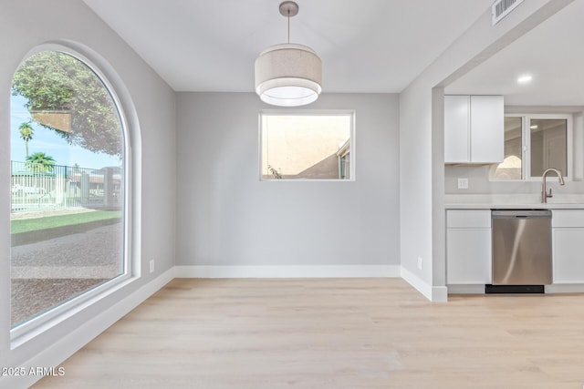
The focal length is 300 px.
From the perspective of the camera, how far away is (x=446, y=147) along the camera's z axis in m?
3.65

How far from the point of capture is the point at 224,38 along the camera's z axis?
2551 mm

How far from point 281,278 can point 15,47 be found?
323 cm

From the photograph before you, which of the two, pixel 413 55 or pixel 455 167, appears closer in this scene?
pixel 413 55

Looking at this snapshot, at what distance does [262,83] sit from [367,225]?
2522mm

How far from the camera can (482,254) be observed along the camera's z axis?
3205 mm

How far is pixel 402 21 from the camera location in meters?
2.30

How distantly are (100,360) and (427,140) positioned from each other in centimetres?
335

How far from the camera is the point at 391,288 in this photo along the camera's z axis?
137 inches

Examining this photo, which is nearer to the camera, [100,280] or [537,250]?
[100,280]

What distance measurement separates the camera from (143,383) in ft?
5.57

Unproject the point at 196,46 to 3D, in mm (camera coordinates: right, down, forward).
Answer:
(-861, -1335, 2693)

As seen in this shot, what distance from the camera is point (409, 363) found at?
192 cm

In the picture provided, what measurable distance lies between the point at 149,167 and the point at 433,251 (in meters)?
3.08

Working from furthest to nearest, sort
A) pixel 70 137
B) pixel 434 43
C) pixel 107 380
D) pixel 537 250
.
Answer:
pixel 537 250
pixel 434 43
pixel 70 137
pixel 107 380

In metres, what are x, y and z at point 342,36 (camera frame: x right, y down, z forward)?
(0.43, -1.33, 2.52)

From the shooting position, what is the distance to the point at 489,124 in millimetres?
3678

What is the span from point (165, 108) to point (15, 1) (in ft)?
6.49

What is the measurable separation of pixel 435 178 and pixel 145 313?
308 cm

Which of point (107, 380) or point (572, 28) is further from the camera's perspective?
point (572, 28)

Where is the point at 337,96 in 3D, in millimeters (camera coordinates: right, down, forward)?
(596, -1300, 3936)

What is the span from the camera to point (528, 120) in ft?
13.7

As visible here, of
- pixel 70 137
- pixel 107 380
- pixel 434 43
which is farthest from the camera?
pixel 434 43
